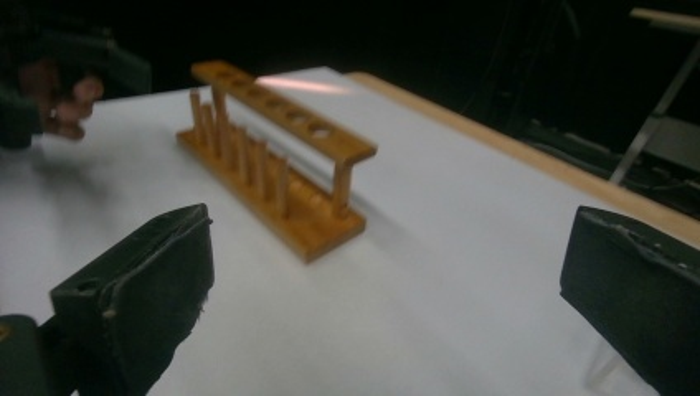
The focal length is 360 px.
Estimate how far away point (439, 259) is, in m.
0.301
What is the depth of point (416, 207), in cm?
35.8
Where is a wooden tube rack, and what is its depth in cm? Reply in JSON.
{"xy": [304, 212], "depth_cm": 31.2}
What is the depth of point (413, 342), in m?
0.237
